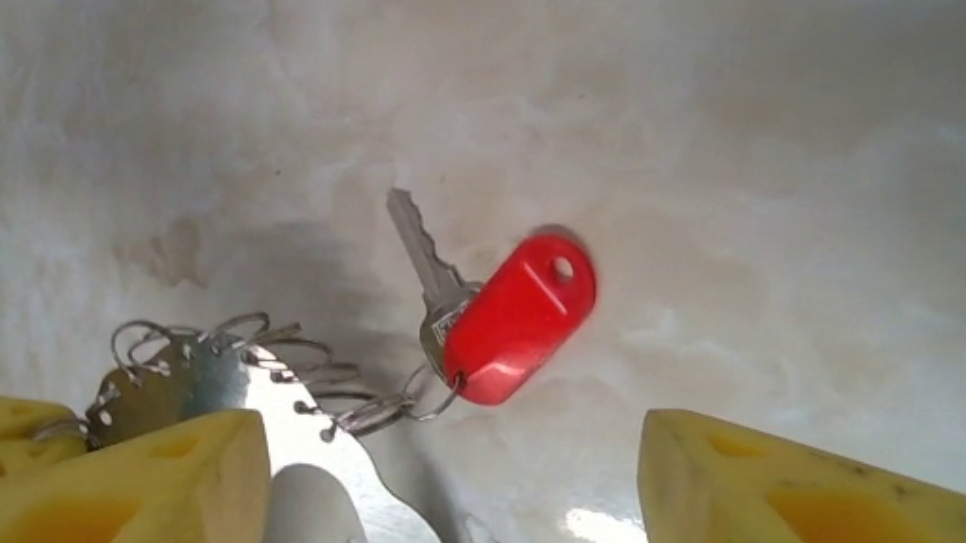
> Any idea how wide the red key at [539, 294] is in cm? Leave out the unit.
2.1
